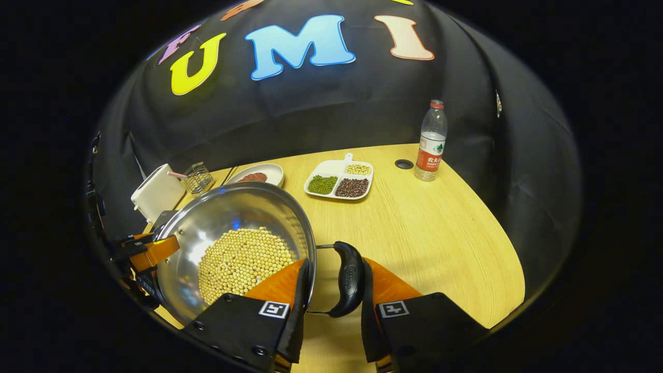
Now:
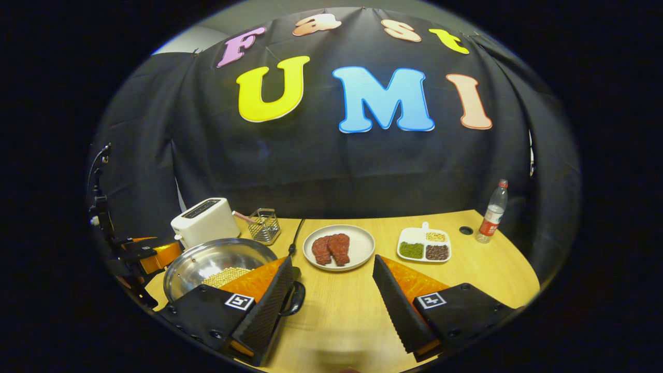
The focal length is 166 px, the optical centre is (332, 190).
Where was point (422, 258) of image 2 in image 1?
[331, 193]
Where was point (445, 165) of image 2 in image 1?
[374, 95]
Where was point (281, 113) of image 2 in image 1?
[201, 81]
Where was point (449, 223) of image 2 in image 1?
[383, 156]
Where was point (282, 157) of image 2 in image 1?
[209, 115]
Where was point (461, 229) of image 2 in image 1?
[397, 162]
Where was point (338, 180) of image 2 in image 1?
[258, 124]
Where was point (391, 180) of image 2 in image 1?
[310, 115]
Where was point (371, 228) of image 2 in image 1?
[292, 164]
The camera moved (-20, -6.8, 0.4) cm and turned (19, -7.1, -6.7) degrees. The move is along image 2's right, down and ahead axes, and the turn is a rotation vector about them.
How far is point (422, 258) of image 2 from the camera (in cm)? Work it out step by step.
Match in image 1: (331, 193)
Lens distortion: too large to triangulate
Depth ≈ 35.5 cm
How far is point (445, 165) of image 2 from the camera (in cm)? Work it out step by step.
Match in image 1: (374, 95)
Lens distortion: too large to triangulate
Depth ≈ 53.3 cm
